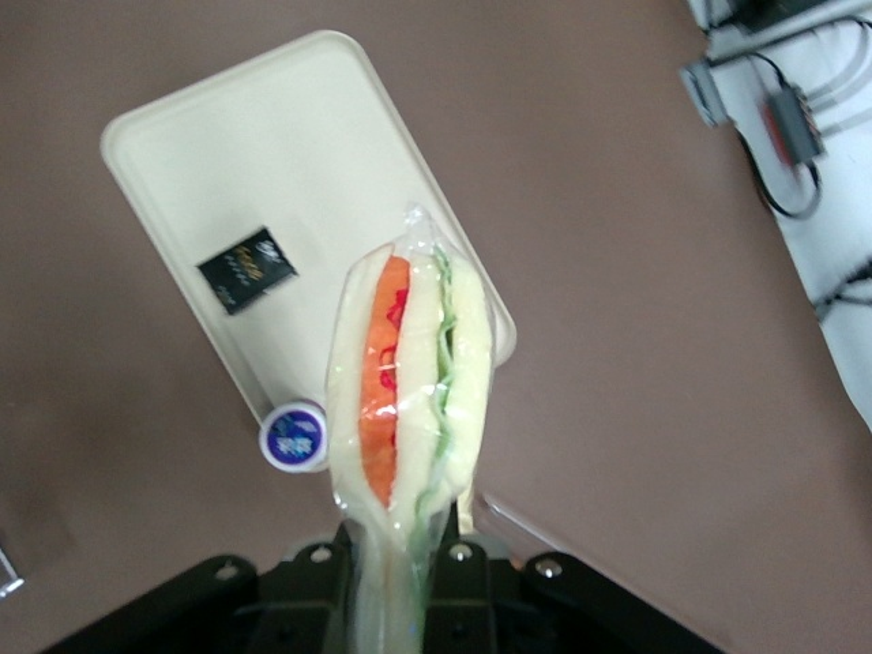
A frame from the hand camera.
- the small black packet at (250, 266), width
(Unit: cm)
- roughly 7.0 centimetres
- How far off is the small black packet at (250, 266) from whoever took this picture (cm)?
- Around 48.1 centimetres.
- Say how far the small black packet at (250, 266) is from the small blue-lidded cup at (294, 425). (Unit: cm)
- roughly 15.7 centimetres
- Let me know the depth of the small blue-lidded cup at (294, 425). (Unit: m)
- The camera is 0.429 metres from the small blue-lidded cup at (294, 425).
